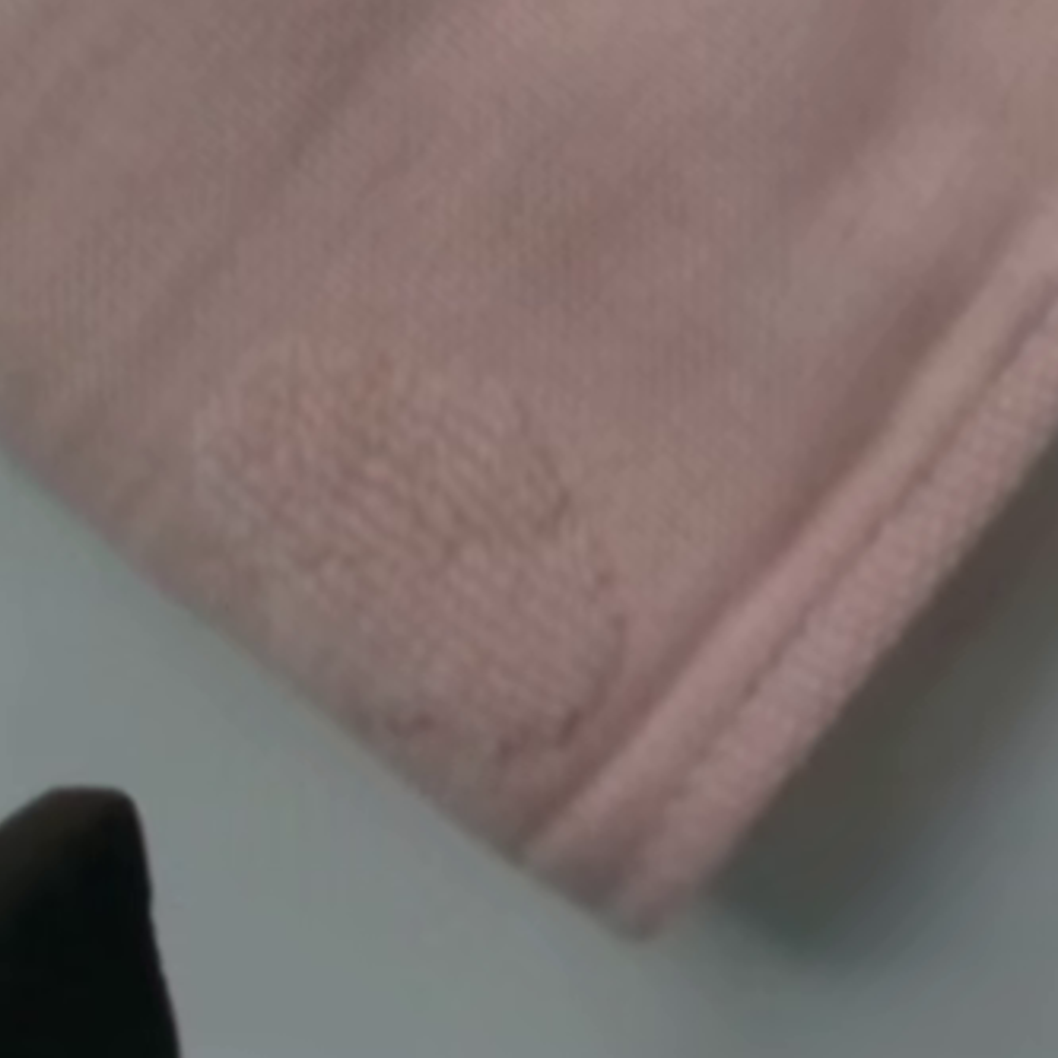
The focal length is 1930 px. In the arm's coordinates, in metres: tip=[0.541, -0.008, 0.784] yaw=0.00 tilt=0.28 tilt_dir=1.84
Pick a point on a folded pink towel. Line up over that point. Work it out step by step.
Folded pink towel: pixel (579, 189)
Where the gripper would land: (855, 723)
Gap right in the image ~ -0.022 m
Gap up in the image ~ 0.039 m
Image right, in the arm's axes = (cos(yaw), sin(yaw)) = (cos(0.00), sin(0.00)) = (1.000, 0.000)
Image up, in the arm's axes = (-sin(yaw), cos(yaw)) = (0.000, 1.000)
Move = gap right * image right + gap up * image up = -0.022 * (1.000, 0.000) + 0.039 * (0.000, 1.000) = (-0.022, 0.039) m
Target = tip + move = (0.541, -0.008) + (-0.022, 0.039) = (0.519, 0.031) m
Length of the move = sqrt((-0.022)**2 + 0.039**2) = 0.045 m
Lined up before moving (within 0.02 m)? 0.045 >= 0.02, so no
